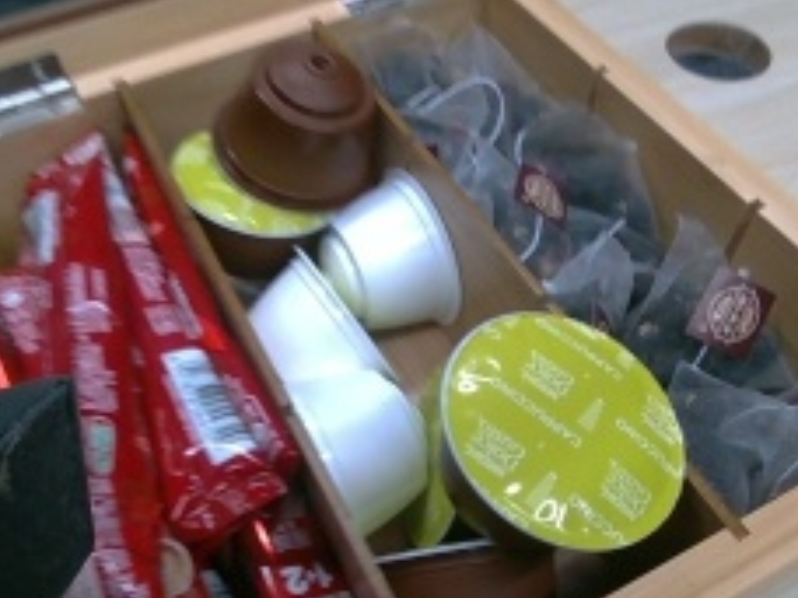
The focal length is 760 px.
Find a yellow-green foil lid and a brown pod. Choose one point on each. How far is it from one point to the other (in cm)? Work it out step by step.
Yellow-green foil lid: pixel (554, 407), depth ≈ 15.6 cm
Brown pod: pixel (299, 124), depth ≈ 21.5 cm
Difference in the image plane ≈ 9.7 cm
Depth difference = 21.5 - 15.6 = 5.9 cm
Total distance = √(difference in the image plane² + depth difference²) = √(9.7² + 5.9²) = 11.4 cm
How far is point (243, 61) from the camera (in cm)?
25.9
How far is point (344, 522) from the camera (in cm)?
15.9
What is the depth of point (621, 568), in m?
0.171
